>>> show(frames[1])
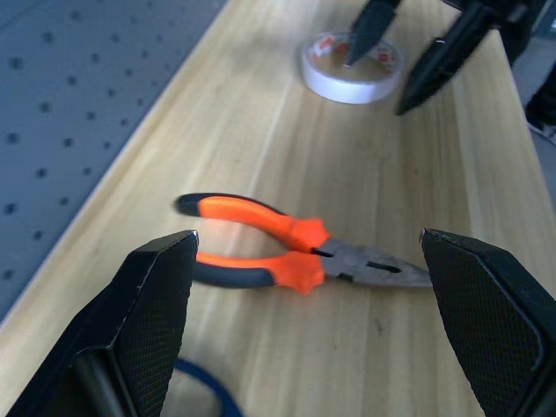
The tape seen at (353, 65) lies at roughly 28.7 centimetres from the camera.
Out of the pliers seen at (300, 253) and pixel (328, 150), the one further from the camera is pixel (328, 150).
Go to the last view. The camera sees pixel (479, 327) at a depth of 7.3 centimetres.
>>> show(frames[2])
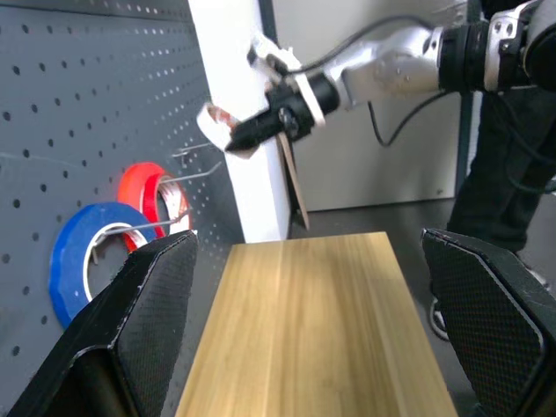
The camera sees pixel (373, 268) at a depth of 50.9 centimetres.
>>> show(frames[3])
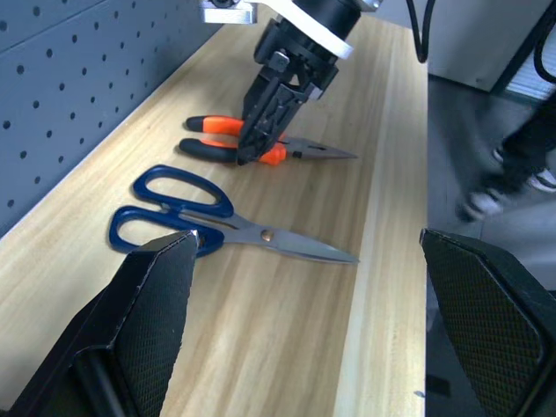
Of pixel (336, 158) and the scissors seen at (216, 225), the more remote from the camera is pixel (336, 158).
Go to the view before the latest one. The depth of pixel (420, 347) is 37.3 centimetres.
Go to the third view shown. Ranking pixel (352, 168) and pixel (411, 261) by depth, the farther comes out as pixel (352, 168).
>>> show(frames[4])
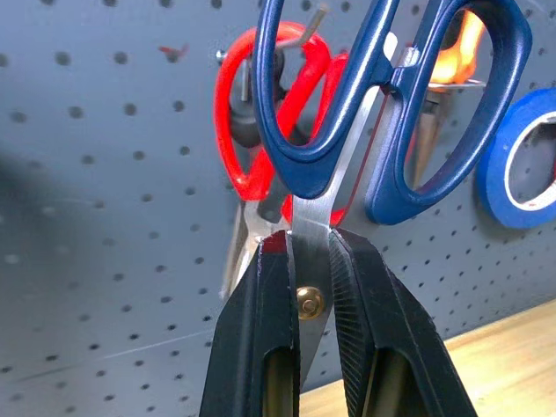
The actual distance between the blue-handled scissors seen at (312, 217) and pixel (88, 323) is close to 20.8 centimetres.
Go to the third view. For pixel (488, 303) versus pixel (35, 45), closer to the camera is pixel (488, 303).
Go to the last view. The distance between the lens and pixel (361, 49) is 8.8 centimetres.
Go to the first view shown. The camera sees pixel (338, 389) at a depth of 15.1 centimetres.
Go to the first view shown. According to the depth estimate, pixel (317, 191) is 21.8 centimetres from the camera.
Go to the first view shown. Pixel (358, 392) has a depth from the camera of 15.0 centimetres.
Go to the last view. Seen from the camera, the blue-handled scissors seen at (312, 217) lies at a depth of 9.6 centimetres.
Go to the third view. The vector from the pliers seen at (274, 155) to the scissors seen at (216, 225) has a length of 8.5 centimetres.
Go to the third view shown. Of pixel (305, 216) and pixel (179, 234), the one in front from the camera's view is pixel (179, 234).
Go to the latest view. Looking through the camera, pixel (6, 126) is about 17.4 centimetres away.
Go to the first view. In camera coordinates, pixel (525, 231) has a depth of 20.2 centimetres.
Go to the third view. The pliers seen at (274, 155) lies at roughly 29.8 centimetres from the camera.
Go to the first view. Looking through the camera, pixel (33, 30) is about 17.0 centimetres away.
